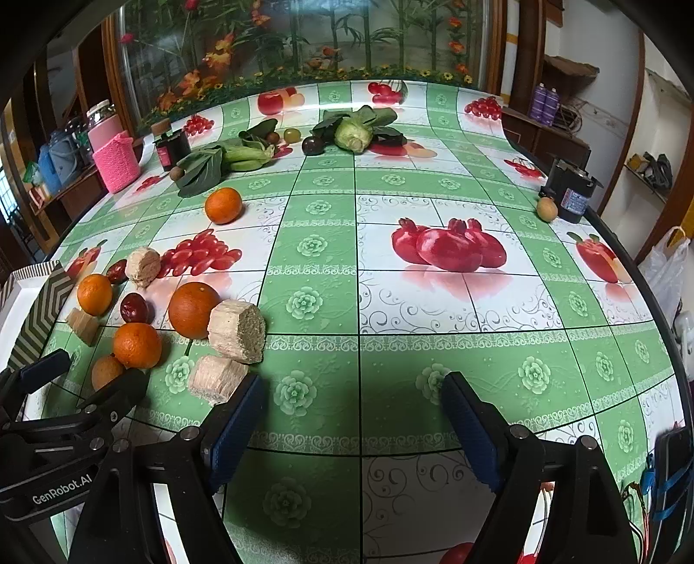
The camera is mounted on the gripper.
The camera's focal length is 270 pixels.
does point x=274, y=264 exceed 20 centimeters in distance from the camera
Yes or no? No
